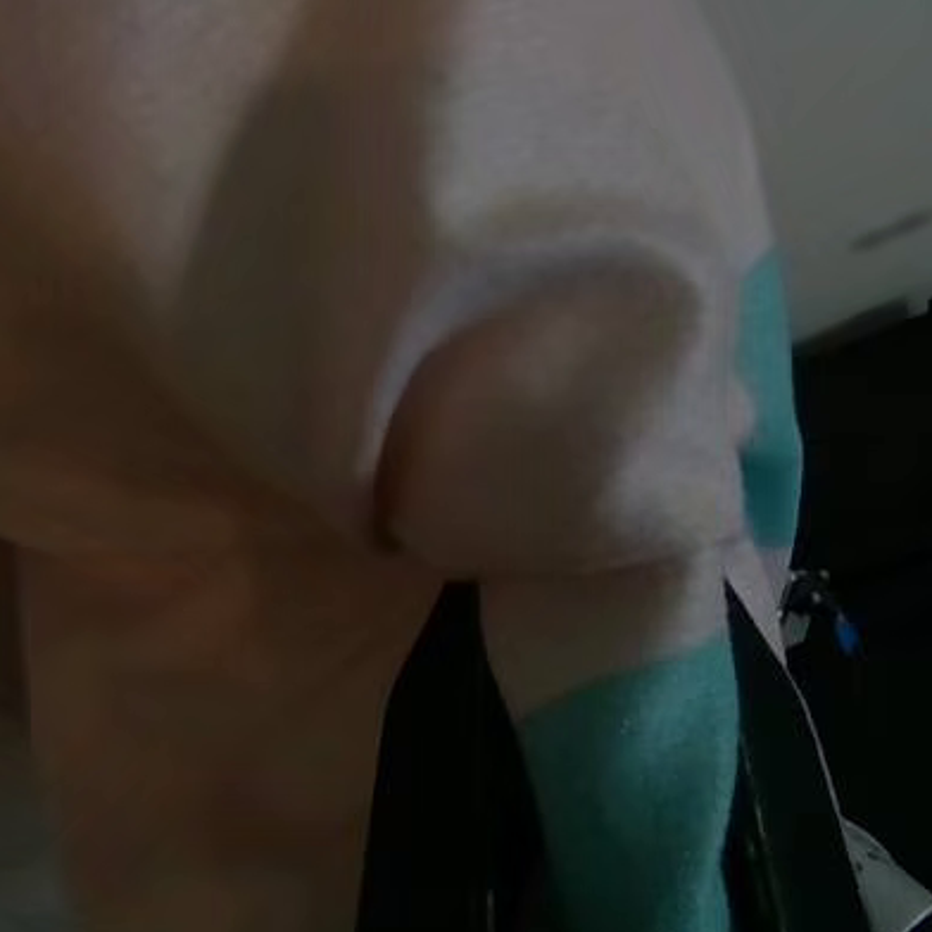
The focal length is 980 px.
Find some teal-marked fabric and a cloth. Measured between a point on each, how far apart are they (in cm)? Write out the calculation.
Teal-marked fabric: at (626, 757), depth ≈ 6.6 cm
Cloth: at (262, 198), depth ≈ 7.0 cm
Difference in the image plane ≈ 4.6 cm
Depth difference = 7.0 − 6.6 = 0.4 cm
Distance = √(difference in the image plane² + depth difference²) = √(4.6² + 0.4²) = 4.6 cm
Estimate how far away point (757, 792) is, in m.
0.067
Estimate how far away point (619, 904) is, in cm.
6.6
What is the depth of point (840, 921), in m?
0.065
